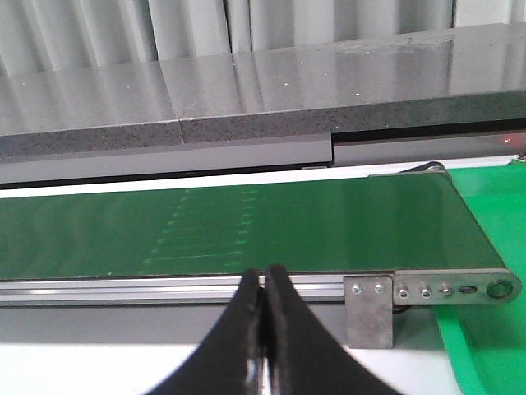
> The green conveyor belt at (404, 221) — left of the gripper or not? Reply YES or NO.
NO
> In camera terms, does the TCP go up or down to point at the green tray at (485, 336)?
Should be down.
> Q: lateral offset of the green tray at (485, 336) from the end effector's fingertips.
16.6 cm to the right to line up with the green tray at (485, 336).
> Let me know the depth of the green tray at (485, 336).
The depth is 30.8 cm.
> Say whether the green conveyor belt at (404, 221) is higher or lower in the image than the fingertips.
The green conveyor belt at (404, 221) is higher in the image.
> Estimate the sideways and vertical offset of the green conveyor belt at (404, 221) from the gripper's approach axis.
In gripper coordinates, pointing the fingers straight at the green conveyor belt at (404, 221) calls for a shift of 11.6 cm to the right and 7.4 cm down.
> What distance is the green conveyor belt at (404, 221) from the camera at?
33.9 cm from the camera.
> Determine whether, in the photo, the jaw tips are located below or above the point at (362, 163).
In the photo, the jaw tips are below the point at (362, 163).
